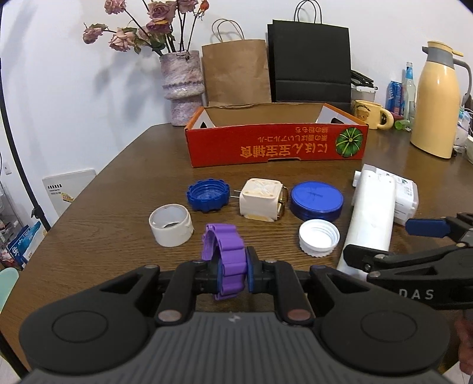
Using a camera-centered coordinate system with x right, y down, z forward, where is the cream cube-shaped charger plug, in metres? (0.028, -0.001, 0.235)
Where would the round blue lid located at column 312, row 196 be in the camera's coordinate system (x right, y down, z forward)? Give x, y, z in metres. (0.093, -0.001, 0.254)
